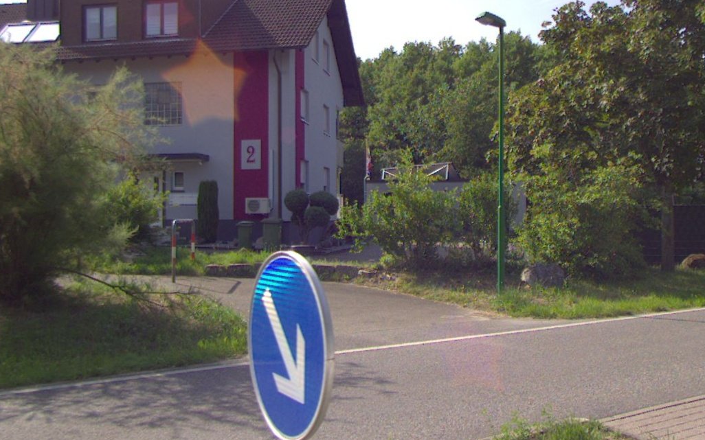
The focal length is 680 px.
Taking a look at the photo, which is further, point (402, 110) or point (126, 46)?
point (402, 110)

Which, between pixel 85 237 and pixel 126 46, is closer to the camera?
pixel 85 237

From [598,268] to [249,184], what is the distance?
13476mm

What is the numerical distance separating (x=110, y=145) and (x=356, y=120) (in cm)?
5888

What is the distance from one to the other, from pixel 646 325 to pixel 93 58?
880 inches

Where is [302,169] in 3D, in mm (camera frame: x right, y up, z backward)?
(-1949, 1907, -26511)

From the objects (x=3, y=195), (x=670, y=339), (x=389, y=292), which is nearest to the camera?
(x=670, y=339)

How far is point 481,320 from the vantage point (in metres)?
9.06

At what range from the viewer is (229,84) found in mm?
24202

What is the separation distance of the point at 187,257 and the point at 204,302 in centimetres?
517

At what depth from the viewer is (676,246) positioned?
19.6 metres

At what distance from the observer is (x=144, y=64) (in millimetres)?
24773

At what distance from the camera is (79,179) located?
8.43 metres

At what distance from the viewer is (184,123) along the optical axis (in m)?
24.6

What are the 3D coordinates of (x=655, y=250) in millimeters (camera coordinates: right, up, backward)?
(7619, -744, -16899)

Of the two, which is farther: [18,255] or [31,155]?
[18,255]

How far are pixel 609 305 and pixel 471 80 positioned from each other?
45.6m

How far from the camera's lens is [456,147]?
50037 millimetres

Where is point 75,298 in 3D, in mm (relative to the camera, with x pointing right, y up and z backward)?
(-3824, -1043, -9413)

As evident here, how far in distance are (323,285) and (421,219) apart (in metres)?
3.05

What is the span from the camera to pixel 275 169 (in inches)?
944

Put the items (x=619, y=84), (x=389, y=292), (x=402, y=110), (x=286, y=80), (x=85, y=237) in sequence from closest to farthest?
1. (x=85, y=237)
2. (x=389, y=292)
3. (x=619, y=84)
4. (x=286, y=80)
5. (x=402, y=110)

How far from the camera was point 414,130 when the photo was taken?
56553 millimetres
